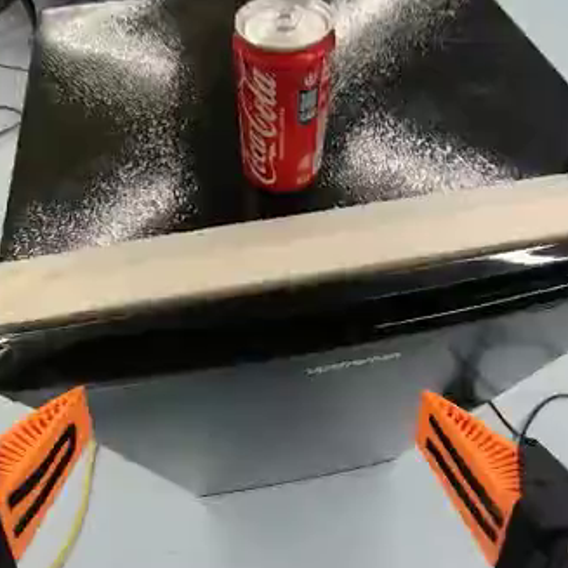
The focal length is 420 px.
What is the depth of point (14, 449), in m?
0.14
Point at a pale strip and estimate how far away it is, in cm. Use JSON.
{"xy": [306, 249], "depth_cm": 28.0}
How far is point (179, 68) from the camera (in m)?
0.39
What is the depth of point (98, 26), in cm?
43.2
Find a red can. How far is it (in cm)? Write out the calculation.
Location: (284, 92)
Edges: (237, 92), (330, 92)
Size in pixels = 330 - 237 = 93 px
Real size ~ 5.6 cm
Depth = focal length * real size / size in pixels = 420 * 5.6 / 93 = 25.3 cm
